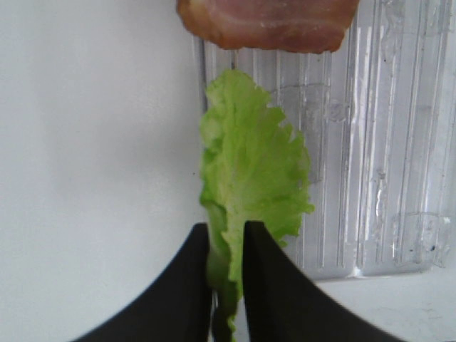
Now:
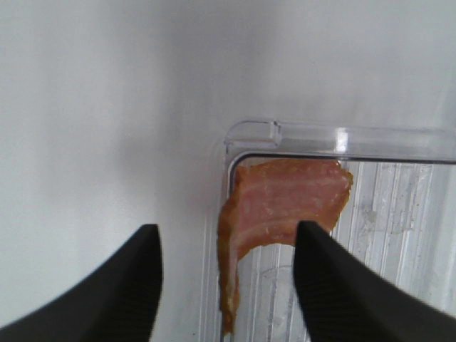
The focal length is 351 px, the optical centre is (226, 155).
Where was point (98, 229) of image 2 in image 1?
[65, 42]
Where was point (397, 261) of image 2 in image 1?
[435, 73]
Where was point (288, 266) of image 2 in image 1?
[298, 84]
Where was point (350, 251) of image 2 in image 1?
[373, 61]
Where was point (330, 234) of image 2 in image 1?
[348, 39]
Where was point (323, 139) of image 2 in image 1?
out of view
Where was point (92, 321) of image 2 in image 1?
on the gripper
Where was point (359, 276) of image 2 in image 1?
on the gripper
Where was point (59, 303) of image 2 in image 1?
on the gripper
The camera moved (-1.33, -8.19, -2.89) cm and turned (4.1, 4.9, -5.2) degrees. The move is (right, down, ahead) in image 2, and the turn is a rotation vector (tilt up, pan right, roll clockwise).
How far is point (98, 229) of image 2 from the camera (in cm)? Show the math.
Same point in image 1: (65, 42)
Lens distortion: small
Without the rotation = (65, 42) rotated by (-4.1, -4.9, 5.2) degrees = (41, 49)
Parallax in y = 49 − 229 = -180 px
Pixels from centre = 49 − 155 = -106 px
Depth = (focal length × move down − pixels from centre × move ahead) / parallax = (351 × (-8.19) − (-106) × (-2.89)) / (-180) = (-2874.69 − 306.34) / (-180) = -3181.03 / (-180) = 17.7 cm
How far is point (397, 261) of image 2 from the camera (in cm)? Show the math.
Same point in image 1: (435, 73)
Lens distortion: small
Without the rotation = (435, 73) rotated by (-4.1, -4.9, 5.2) degrees = (399, 119)
Parallax in y = 119 − 261 = -142 px
Pixels from centre = 119 − 155 = -36 px
Depth = (focal length × move down − pixels from centre × move ahead) / parallax = (351 × (-8.19) − (-36) × (-2.89)) / (-142) = (-2874.69 − 104.04) / (-142) = -2978.73 / (-142) = 21.0 cm
